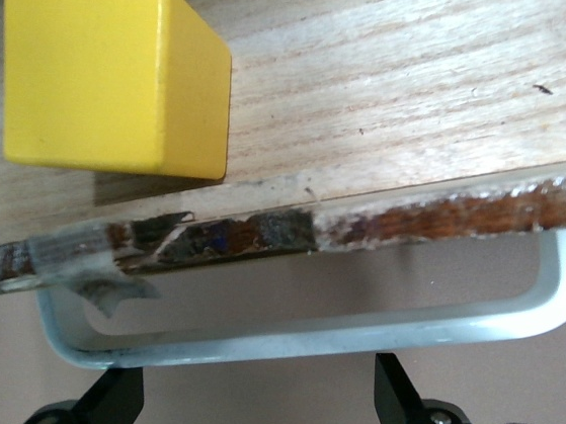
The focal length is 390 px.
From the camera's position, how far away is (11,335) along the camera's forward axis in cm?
32.7

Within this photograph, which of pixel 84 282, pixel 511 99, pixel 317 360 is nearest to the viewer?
pixel 84 282

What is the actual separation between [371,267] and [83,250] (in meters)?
0.200

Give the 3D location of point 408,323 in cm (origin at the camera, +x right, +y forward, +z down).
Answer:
(3.5, 10.8, 3.1)

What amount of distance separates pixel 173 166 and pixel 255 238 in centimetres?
3.7

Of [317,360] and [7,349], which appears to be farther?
[7,349]

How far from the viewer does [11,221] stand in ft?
0.566

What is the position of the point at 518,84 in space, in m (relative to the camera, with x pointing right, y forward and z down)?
(0.075, 0.124, -0.041)

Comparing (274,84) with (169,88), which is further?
(274,84)

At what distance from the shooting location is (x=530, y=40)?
12.3 centimetres

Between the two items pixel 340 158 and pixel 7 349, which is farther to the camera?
pixel 7 349

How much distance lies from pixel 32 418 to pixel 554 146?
17.1cm

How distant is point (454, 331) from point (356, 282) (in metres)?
0.154

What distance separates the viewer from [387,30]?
133 millimetres

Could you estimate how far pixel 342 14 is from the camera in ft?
0.447

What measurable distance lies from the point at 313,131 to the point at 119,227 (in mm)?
79

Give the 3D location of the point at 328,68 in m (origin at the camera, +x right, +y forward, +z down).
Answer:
(0.016, 0.139, -0.051)

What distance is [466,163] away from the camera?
12.6 cm

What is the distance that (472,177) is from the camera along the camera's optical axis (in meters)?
0.071

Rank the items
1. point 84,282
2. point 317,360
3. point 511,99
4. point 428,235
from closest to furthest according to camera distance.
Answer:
point 428,235 < point 84,282 < point 511,99 < point 317,360

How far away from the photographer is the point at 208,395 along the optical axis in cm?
28.7

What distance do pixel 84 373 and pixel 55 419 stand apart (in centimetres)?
23.9

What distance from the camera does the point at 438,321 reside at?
107mm
